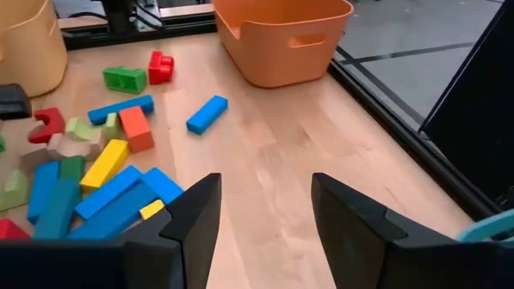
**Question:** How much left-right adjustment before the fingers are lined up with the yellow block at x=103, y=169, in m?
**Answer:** 0.173 m to the left

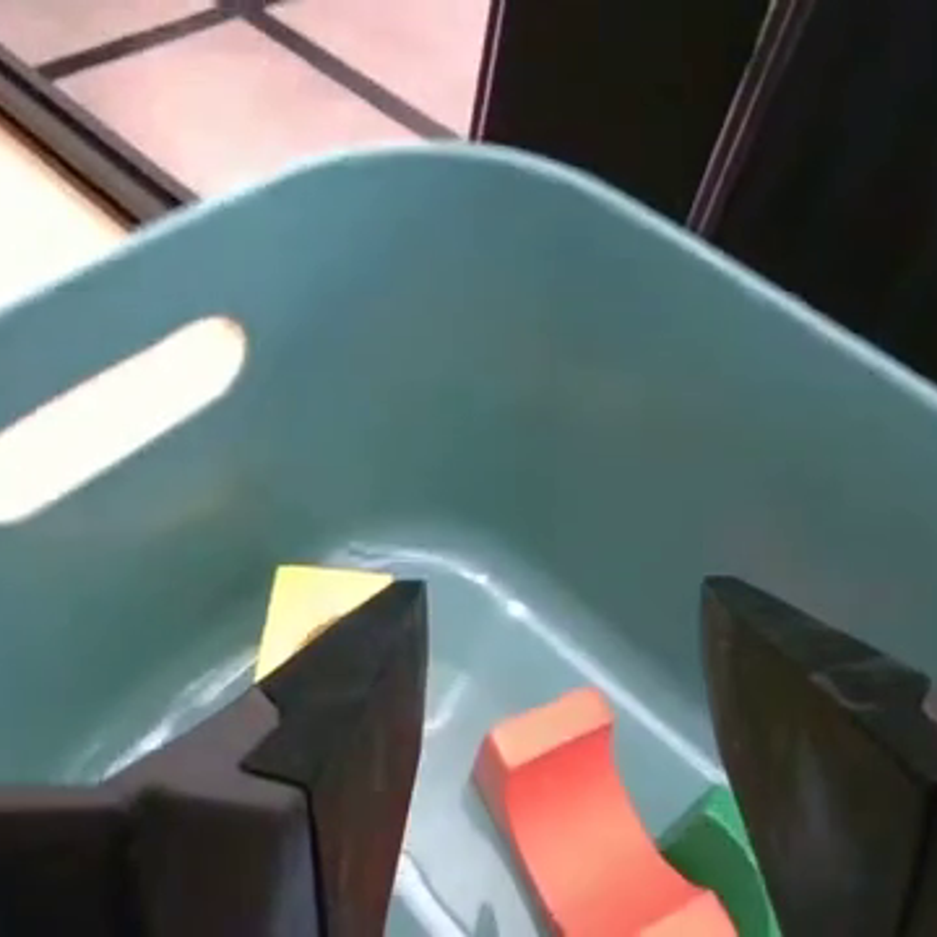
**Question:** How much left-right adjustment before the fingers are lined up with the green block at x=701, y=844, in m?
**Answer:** 0.040 m to the right

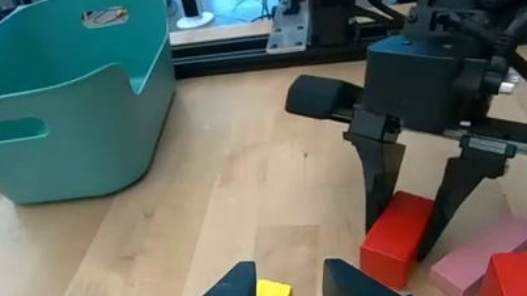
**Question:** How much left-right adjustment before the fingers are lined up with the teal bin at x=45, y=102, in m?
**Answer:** 0.165 m to the left

